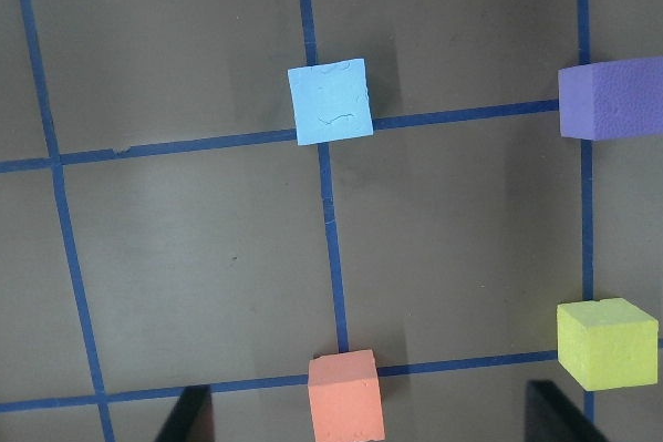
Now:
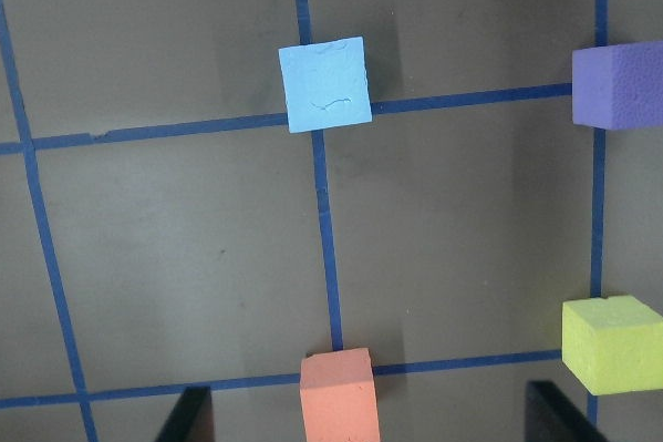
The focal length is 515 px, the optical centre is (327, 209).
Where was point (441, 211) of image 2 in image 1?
[439, 218]
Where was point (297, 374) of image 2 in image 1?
[305, 375]
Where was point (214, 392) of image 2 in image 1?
[220, 393]
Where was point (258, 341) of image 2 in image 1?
[268, 344]
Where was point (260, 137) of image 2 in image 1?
[270, 151]
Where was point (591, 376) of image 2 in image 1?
[585, 373]
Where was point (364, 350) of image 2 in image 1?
[369, 352]
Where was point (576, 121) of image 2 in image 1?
[563, 134]
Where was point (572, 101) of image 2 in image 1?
[560, 115]
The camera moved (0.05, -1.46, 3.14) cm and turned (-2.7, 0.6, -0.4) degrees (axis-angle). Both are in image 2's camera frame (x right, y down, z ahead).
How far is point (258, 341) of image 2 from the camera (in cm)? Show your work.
In image 1: (268, 344)
Lens distortion: small
With the camera's turn undone = (268, 344) rotated by (2.7, -0.6, 0.4) degrees = (262, 318)
Disparity in y = 318 - 341 = -23 px
Pixels from centre = 318 - 209 = 109 px
Depth = (focal length * move down - pixels from centre * move ahead) / disparity = (515 * (-1.46) - 109 * 3.14) / (-23) = (-751.9 - 342.26) / (-23) = -1094.16 / (-23) = 47.6 cm
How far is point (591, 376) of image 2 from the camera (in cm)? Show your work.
In image 1: (585, 373)
Lens distortion: small
With the camera's turn undone = (585, 373) rotated by (2.7, -0.6, 0.4) degrees = (574, 348)
Disparity in y = 348 - 376 = -28 px
Pixels from centre = 348 - 209 = 139 px
Depth = (focal length * move down - pixels from centre * move ahead) / disparity = (515 * (-1.46) - 139 * 3.14) / (-28) = (-751.9 - 436.46) / (-28) = -1188.36 / (-28) = 42.4 cm
